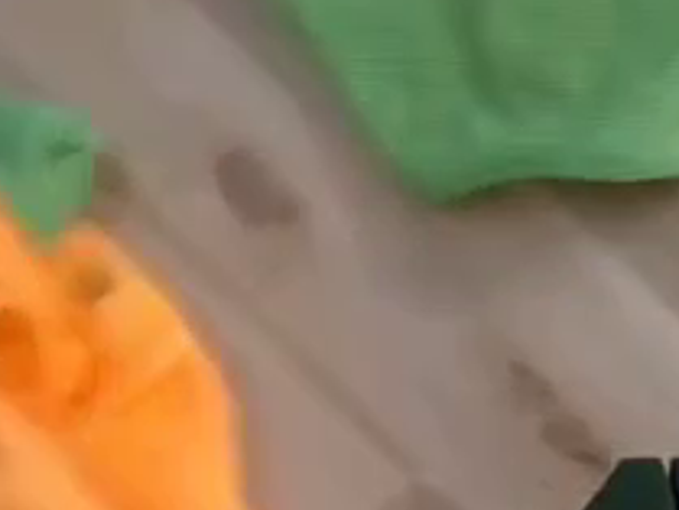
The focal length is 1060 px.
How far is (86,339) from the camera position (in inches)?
12.00

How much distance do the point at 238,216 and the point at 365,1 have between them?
0.255 ft

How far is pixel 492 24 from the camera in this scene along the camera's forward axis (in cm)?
32.1

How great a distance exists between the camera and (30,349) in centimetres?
29.2

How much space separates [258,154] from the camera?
1.154 ft

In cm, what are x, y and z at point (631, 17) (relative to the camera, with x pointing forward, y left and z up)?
(30.7, -8.7, 7.1)

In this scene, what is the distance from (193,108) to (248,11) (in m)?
0.036

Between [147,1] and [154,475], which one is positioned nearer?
[154,475]

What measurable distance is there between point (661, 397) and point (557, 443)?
0.036 meters

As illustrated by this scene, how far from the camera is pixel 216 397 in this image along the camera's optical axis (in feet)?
1.056

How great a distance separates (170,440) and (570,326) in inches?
4.81

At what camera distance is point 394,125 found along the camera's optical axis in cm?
33.0

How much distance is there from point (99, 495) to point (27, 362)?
0.038 m

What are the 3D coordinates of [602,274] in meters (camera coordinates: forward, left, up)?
(0.326, -0.083, -0.006)

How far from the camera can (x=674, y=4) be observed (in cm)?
30.3

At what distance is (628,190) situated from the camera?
12.93 inches

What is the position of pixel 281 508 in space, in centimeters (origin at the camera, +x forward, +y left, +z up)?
(33.1, 1.7, -7.8)

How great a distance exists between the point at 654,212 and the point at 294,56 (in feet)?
0.414

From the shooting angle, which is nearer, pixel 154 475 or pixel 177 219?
pixel 154 475

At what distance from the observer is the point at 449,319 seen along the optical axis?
332 millimetres

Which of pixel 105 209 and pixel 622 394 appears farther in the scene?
pixel 105 209
